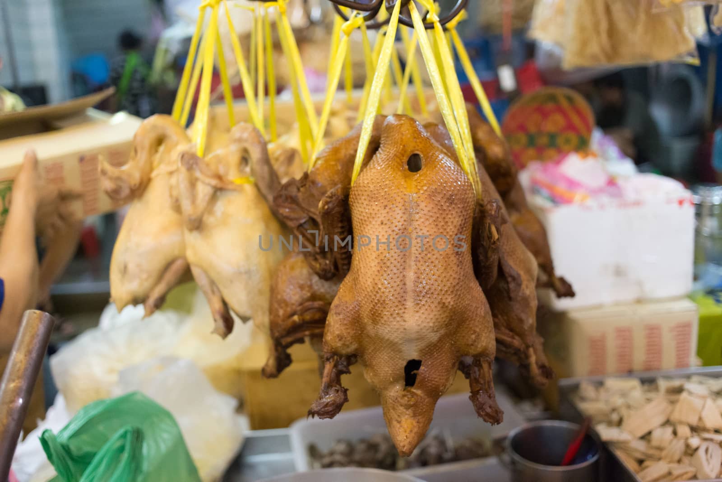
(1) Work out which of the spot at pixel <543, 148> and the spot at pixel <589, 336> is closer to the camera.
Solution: The spot at pixel <589, 336>
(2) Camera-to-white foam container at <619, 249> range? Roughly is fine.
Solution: 1.6 m
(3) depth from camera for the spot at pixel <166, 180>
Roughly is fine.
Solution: 1.2 m
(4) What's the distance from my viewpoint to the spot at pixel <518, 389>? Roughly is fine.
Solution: 1.8 m
